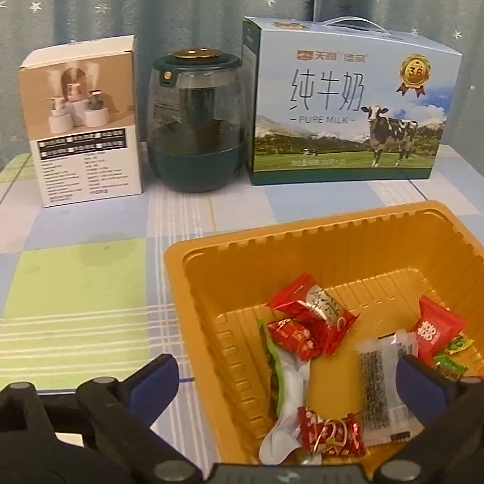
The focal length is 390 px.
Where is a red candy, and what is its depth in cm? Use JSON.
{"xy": [302, 301], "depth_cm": 30.0}
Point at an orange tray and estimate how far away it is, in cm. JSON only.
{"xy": [380, 259], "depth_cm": 36.5}
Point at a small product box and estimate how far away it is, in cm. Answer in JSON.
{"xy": [77, 88], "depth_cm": 34.0}
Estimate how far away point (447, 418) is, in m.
0.078
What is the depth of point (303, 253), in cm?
32.7
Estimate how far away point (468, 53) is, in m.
0.614
